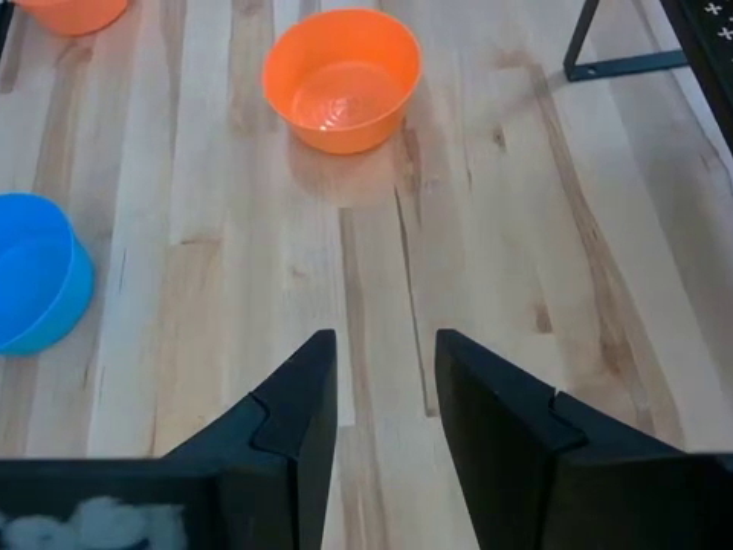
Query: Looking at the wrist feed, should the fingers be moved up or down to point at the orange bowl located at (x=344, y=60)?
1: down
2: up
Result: 2
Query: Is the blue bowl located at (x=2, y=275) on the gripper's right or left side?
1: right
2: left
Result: 2
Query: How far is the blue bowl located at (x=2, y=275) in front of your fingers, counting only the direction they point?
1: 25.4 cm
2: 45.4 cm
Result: 1
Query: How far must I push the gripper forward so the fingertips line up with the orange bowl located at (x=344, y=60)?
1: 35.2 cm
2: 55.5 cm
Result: 1
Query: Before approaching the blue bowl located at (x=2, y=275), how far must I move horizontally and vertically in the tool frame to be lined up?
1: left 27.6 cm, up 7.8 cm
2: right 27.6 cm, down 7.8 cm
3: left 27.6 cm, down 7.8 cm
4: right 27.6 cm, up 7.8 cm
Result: 3
